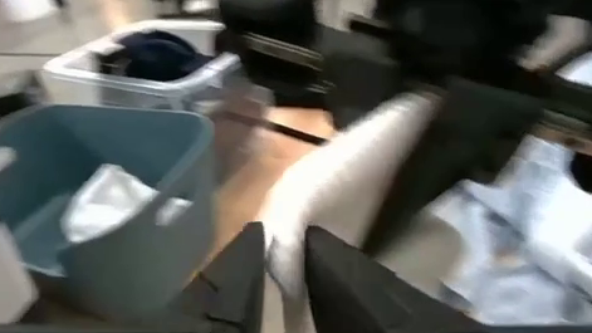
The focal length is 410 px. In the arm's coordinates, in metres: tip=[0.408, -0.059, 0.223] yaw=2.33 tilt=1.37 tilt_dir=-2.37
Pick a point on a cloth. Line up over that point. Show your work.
Cloth: at (528, 220)
Spot straight below the gripper: (283, 241)
Error right in the image ~ 0.241 m
Error up in the image ~ 0.218 m
Image right, in the arm's axes = (cos(yaw), sin(yaw)) = (cos(2.33), sin(2.33)) = (-0.688, 0.725)
Image up, in the arm's axes = (-sin(yaw), cos(yaw)) = (-0.725, -0.688)
Move = error right * image right + error up * image up = 0.241 * (-0.688, 0.725) + 0.218 * (-0.725, -0.688) = (-0.324, 0.025) m
Goal = tip + move = (0.408, -0.059) + (-0.324, 0.025) = (0.084, -0.034) m
Distance to move = sqrt((-0.324)**2 + 0.025**2) = 0.325 m
Lined up before moving (within 0.02 m)? 0.325 >= 0.02, so no
